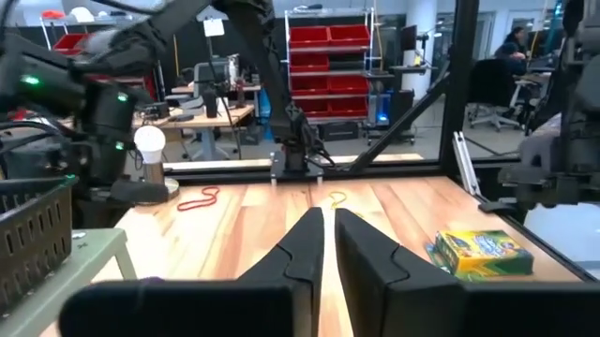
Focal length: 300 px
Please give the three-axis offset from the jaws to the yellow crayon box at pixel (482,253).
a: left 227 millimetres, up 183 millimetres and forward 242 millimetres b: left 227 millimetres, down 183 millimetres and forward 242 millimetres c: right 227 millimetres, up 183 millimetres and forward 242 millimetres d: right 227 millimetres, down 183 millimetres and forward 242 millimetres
d
